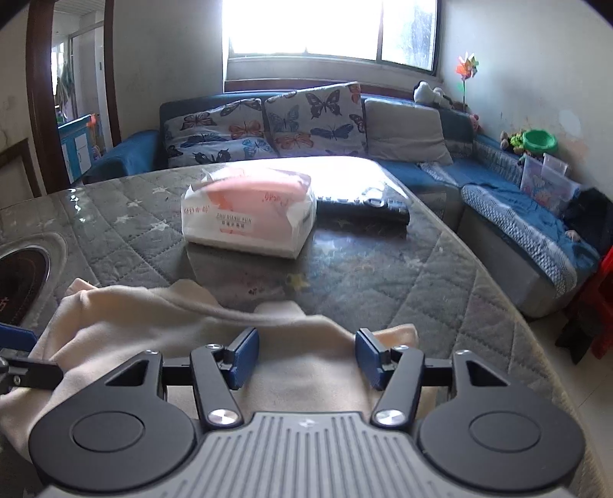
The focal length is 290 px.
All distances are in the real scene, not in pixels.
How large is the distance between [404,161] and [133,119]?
1.84 m

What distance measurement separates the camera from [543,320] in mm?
1041

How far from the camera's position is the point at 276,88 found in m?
1.83

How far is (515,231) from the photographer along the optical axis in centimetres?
105.4

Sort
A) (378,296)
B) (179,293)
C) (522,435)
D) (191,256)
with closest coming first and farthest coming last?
(522,435) < (179,293) < (378,296) < (191,256)

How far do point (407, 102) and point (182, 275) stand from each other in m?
2.09

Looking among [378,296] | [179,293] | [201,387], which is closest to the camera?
[201,387]

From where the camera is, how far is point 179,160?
1.34 metres

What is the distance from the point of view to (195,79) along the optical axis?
147.6cm

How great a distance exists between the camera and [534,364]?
164 millimetres

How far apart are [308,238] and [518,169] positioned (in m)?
1.88

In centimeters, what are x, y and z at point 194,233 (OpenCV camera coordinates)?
(-11.0, -3.2, 26.5)

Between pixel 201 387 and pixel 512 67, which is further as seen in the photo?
pixel 512 67

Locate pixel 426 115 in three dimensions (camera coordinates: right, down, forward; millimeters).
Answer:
(841, -1043, 1670)

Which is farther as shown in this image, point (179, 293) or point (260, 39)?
point (260, 39)

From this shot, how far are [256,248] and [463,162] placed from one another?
2.04 meters

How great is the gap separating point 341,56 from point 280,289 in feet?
8.86

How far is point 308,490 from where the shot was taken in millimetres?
36

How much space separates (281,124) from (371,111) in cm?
60.5

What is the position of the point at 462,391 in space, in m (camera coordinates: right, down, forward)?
(0.040, 0.033, 0.061)

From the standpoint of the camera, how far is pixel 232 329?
163mm

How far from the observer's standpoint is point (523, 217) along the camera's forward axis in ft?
3.60

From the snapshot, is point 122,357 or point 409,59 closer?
point 122,357
